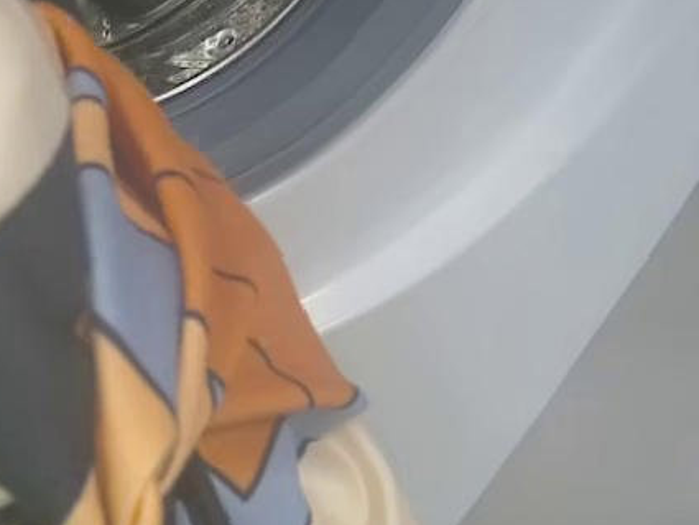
What's the additional depth of point 481,512 compared with point 607,25 in m? Number only. -> 0.319
Point 334,234 to point 607,25, how far in m? Number only. -> 0.127
Check if point 671,469 is closer to camera than point 461,254. -> No
Between point 499,218 and point 671,469, what's the distance in m? Number only. -> 0.483
Estimate how far point 689,71 lies from point 461,254 in the physical scene. Give it in m. Number only. -> 0.107
Need depth of point 499,218 from the camera. Give it in m. Number only. -> 0.363
Say the depth of point 689,71. Give it in m. Number only. -> 0.346
